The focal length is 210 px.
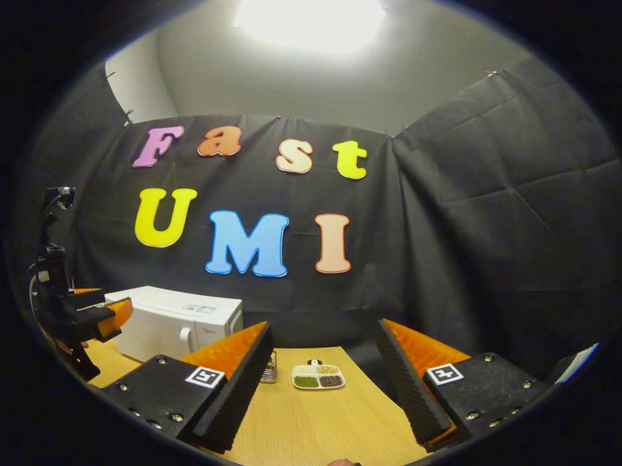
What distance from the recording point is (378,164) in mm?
1072

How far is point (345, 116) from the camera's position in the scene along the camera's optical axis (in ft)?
5.221

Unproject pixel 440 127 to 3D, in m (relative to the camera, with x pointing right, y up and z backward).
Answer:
(0.565, 0.542, -0.675)

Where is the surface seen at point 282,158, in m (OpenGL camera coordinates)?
(-0.150, 0.431, -0.987)

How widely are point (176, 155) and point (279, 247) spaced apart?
0.780m

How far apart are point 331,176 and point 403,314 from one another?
84.0cm

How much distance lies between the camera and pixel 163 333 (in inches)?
14.75

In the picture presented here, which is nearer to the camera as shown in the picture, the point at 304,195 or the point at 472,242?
the point at 472,242

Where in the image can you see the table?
(321, 427)

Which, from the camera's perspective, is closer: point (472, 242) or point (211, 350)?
point (211, 350)

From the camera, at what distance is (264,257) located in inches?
34.12

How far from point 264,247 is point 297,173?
17.20 inches

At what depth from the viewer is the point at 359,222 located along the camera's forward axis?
98.6cm

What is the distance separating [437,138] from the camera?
2.320 ft

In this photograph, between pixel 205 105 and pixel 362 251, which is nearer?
pixel 362 251

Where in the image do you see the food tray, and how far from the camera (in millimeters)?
(318, 377), 499 millimeters

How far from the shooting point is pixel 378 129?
1196mm

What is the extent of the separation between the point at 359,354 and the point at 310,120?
1.490 m

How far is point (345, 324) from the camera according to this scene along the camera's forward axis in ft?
2.791
